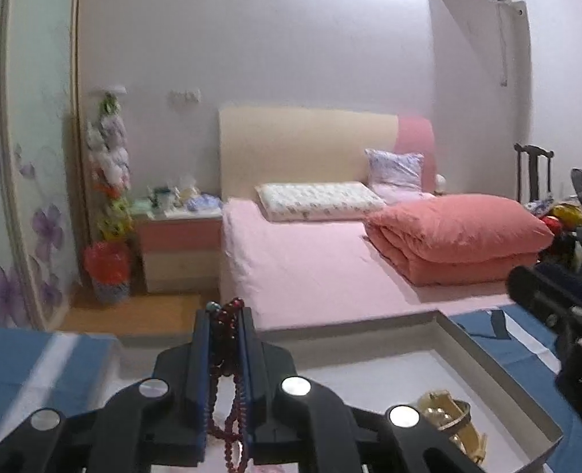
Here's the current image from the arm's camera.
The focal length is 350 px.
Which sits in front relative to the camera, the shallow grey tray seen at x=494, y=365 or the bedside cabinet seen at x=176, y=250?
(A) the bedside cabinet (B) the shallow grey tray
Answer:
B
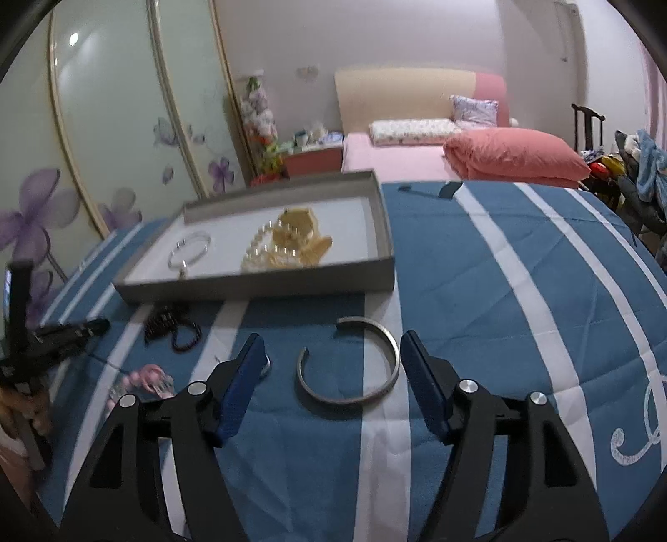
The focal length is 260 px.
Which sits in front relative to the camera, the spot at pixel x=156, y=410 or the spot at pixel x=460, y=259?
(A) the spot at pixel x=156, y=410 (B) the spot at pixel x=460, y=259
Answer:
A
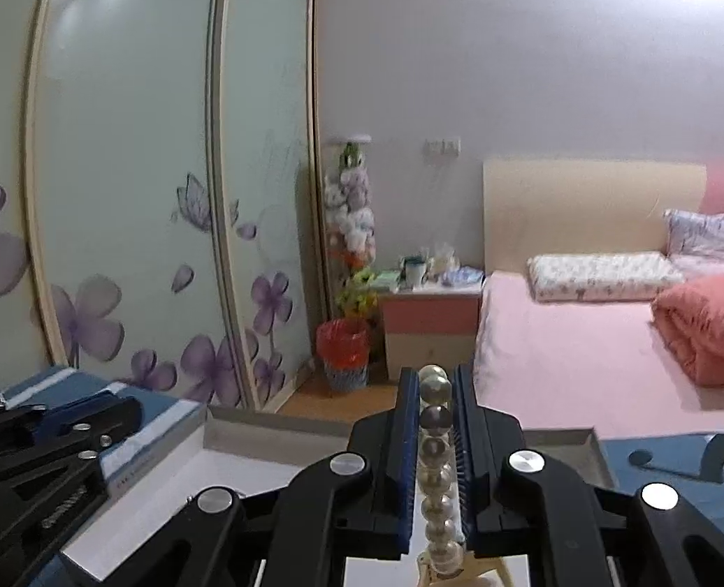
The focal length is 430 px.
Which sits in front relative to the camera, the tray seen at x=226, y=425 or the spot at pixel x=629, y=361?
(A) the tray seen at x=226, y=425 (B) the spot at pixel x=629, y=361
Answer:
A
